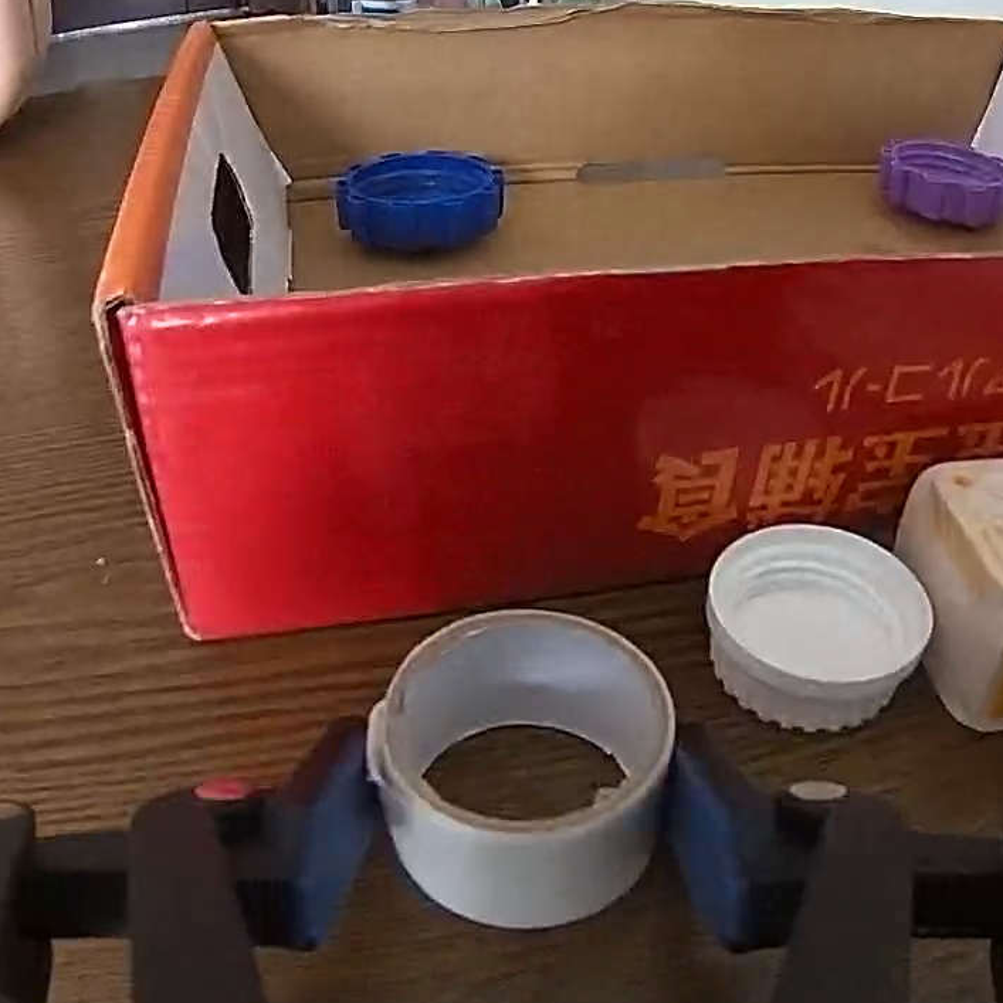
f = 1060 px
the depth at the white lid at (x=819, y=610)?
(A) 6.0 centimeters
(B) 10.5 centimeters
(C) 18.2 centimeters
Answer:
(C) 18.2 centimeters
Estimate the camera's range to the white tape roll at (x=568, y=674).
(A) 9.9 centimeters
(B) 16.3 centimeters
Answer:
(B) 16.3 centimeters
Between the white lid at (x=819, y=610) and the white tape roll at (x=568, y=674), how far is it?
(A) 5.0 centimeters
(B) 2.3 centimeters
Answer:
(A) 5.0 centimeters
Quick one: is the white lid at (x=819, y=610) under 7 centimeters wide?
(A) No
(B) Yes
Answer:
(B) Yes
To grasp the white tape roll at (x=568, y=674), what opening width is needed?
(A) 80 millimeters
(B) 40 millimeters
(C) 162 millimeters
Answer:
(B) 40 millimeters
